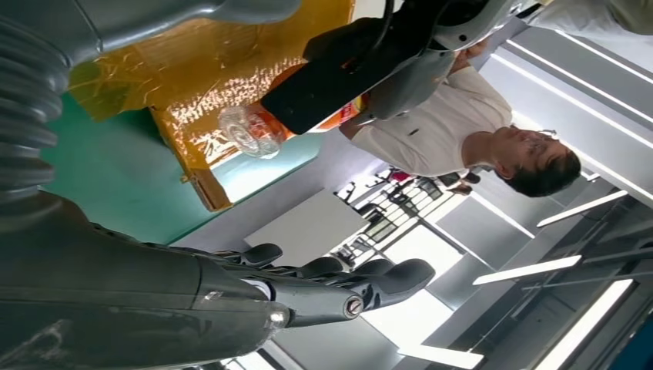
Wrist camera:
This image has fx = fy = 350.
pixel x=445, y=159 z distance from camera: 1033 mm
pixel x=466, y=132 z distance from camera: 1018 mm
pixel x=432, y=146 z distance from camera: 1025 mm
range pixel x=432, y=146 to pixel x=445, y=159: 56 mm
